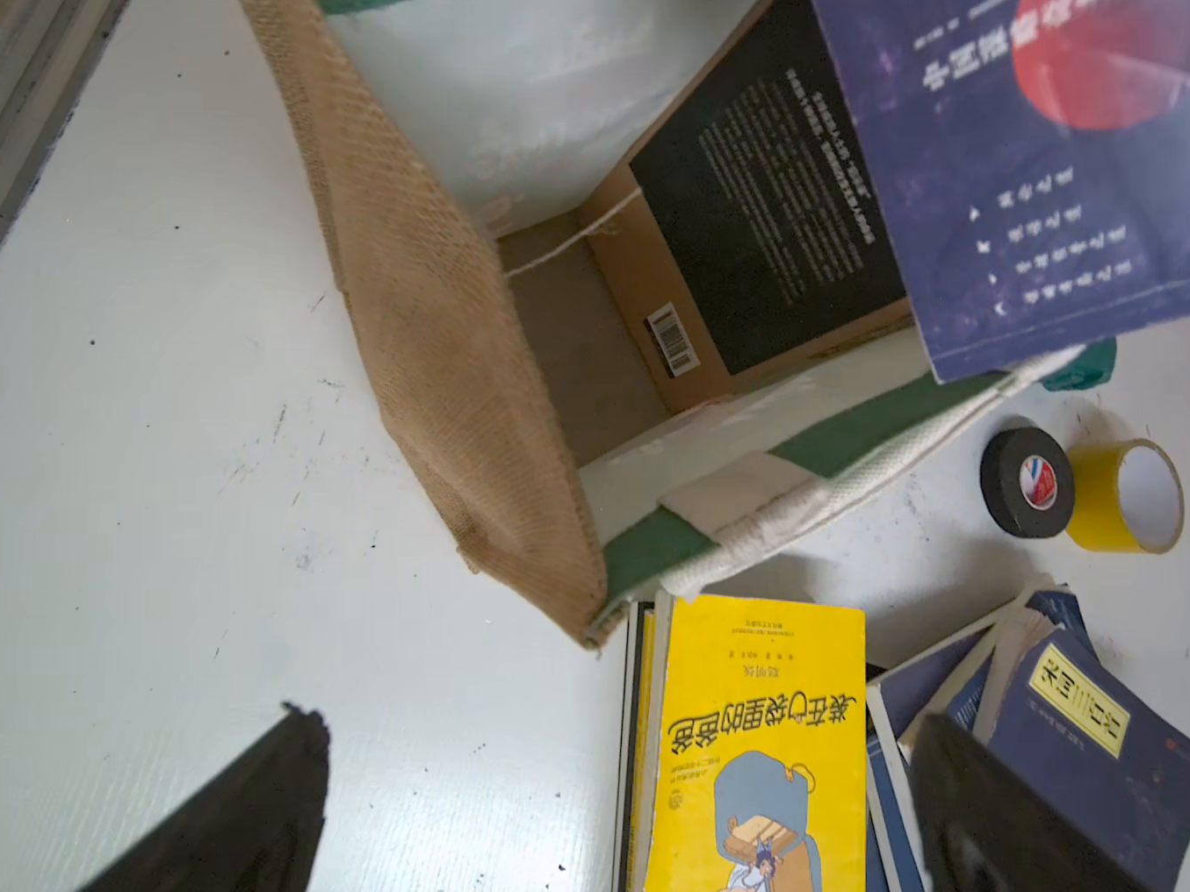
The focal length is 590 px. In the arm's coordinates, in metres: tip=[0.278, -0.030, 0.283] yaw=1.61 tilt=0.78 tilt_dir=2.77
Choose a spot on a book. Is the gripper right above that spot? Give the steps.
Book: pixel (754, 837)
Going straight down, the gripper lands at: (449, 611)
Gap right in the picture ≈ 0.172 m
Gap up in the picture ≈ -0.118 m
Picture right, in the arm's axes = (cos(yaw), sin(yaw)) = (cos(1.61), sin(1.61)) = (-0.039, 0.999)
Picture up, in the arm's axes = (-sin(yaw), cos(yaw)) = (-0.999, -0.039)
Move = gap right · picture right + gap up · picture up = 0.172 · (-0.039, 0.999) + (-0.118) · (-0.999, -0.039) = (0.111, 0.176) m
New position = tip + move = (0.278, -0.030) + (0.111, 0.176) = (0.389, 0.146) m
Distance to move = √(0.111² + 0.176²) = 0.208 m
Lined up (within 0.02 m)? 0.208 ≥ 0.02, so no
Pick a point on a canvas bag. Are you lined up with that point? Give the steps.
Canvas bag: pixel (421, 280)
Going straight down, the gripper lands at: (449, 611)
Gap right in the picture ≈ -0.034 m
Gap up in the picture ≈ 0.097 m
Picture right, in the arm's axes = (cos(yaw), sin(yaw)) = (cos(1.61), sin(1.61)) = (-0.039, 0.999)
Picture up, in the arm's axes = (-sin(yaw), cos(yaw)) = (-0.999, -0.039)
Move = gap right · picture right + gap up · picture up = -0.034 · (-0.039, 0.999) + 0.097 · (-0.999, -0.039) = (-0.096, -0.038) m
New position = tip + move = (0.278, -0.030) + (-0.096, -0.038) = (0.182, -0.068) m
Distance to move = √((-0.096)² + (-0.038)²) = 0.103 m
Lined up (within 0.02 m)? 0.103 ≥ 0.02, so no
